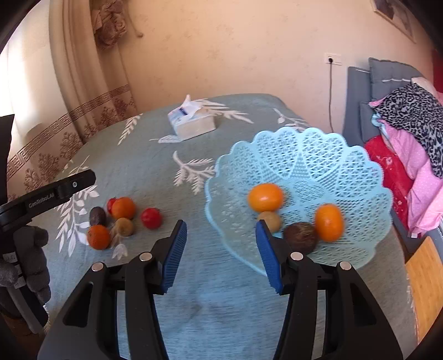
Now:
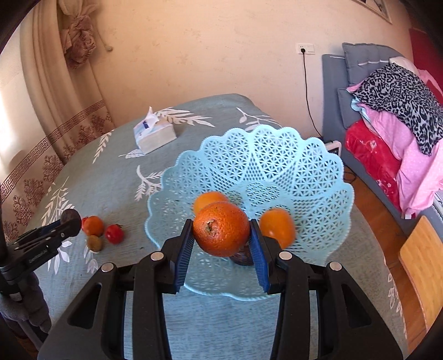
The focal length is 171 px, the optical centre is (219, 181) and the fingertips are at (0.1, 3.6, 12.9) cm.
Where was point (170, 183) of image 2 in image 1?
[225, 171]
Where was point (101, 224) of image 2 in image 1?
[133, 207]
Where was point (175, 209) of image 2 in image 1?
[229, 197]
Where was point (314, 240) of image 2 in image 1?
[359, 234]
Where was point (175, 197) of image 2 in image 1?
[228, 185]
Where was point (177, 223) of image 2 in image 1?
[231, 211]
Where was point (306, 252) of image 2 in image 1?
[353, 244]
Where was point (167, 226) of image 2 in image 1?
[223, 213]
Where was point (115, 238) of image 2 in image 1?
[153, 222]
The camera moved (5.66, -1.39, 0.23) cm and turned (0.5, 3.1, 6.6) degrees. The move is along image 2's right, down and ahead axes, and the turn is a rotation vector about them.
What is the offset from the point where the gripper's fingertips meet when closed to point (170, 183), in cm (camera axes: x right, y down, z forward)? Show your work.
Same point in image 1: (225, 171)
Lens distortion: small
With the camera's turn undone = (225, 171) rotated by (-0.5, -3.1, -6.6) degrees = (215, 172)
Disparity in x = 215 - 170 = 45 px
Pixels from centre = 215 - 219 = -4 px
Depth = (focal length × move right - pixels from centre × move ahead) / disparity = (171 × 5.66 - (-4) × 0.23) / 45 = (967.86 - (-0.92)) / 45 = 968.78 / 45 = 21.5 cm
Right of the camera = (x - centre x) × depth / focal length = (170 - 219) × 21.5 / 171 = -6.2 cm
Down from the camera = (y - centre y) × depth / focal length = (183 - 181) × 21.5 / 171 = 0.3 cm
From the fingertips = (right, down, depth) - fingertips = (-6.2, 0.3, 21.5) - (0.1, 3.6, 12.9) = (-6.3, -3.3, 8.6) cm
Between the fingers? no
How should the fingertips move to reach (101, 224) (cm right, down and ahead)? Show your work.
Same point in image 1: (133, 207)
Lens distortion: too large to triangulate
Estimated depth ≈ 22.3 cm
Right of the camera ≈ -19.3 cm
Down from the camera ≈ 7.0 cm
From the fingertips = (right, down, depth) - fingertips = (-19.3, 7.0, 22.3) - (0.1, 3.6, 12.9) = (-19.4, 3.4, 9.4) cm
Between the fingers? no
